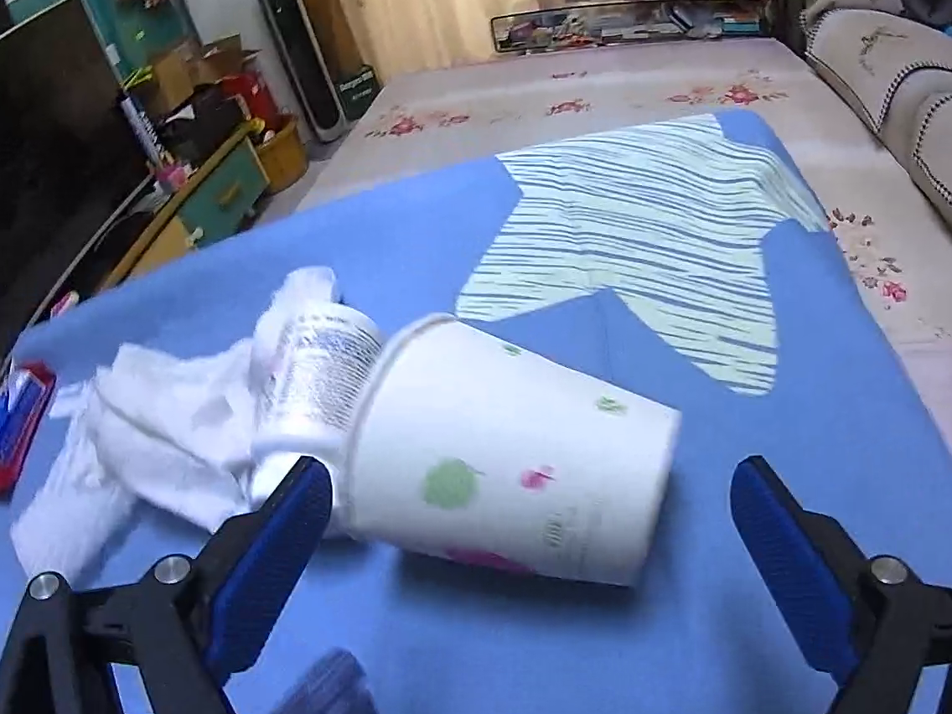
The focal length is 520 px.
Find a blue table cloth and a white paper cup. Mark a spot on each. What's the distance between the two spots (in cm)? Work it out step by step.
Blue table cloth: at (535, 680), depth: about 13.0 cm
White paper cup: at (519, 471), depth: about 12.7 cm
Offset across the image: about 7.2 cm
Depth offset = 13.0 - 12.7 = 0.3 cm
Total distance = sqrt(offset across the image^2 + depth offset^2) = sqrt(7.2^2 + 0.3^2) = 7.2 cm
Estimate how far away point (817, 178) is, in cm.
111.6
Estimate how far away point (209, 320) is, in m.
0.268
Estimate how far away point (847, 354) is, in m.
0.184
